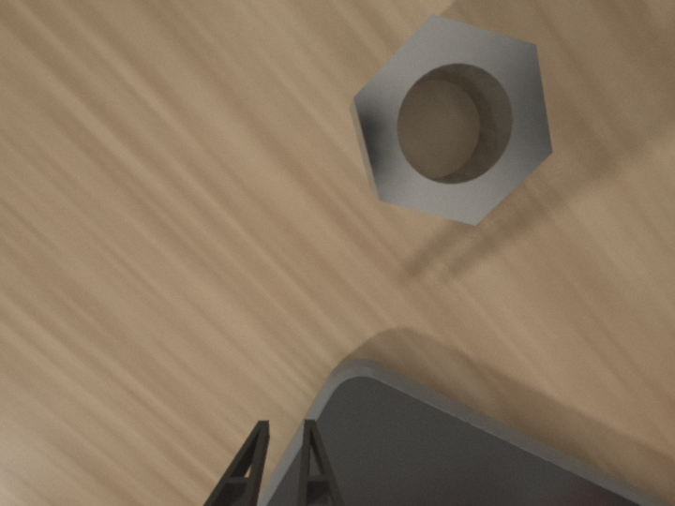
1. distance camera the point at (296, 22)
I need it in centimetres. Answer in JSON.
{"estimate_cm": 10.3}
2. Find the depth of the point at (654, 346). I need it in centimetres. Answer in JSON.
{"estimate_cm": 12.5}
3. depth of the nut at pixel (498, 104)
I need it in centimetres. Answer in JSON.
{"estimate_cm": 9.5}
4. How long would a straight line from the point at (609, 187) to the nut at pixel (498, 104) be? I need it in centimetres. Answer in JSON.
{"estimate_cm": 4.4}
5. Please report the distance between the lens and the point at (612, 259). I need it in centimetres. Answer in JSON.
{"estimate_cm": 11.8}
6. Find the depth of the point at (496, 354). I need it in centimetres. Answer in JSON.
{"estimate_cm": 12.4}
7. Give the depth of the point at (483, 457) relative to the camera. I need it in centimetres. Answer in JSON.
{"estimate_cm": 12.3}
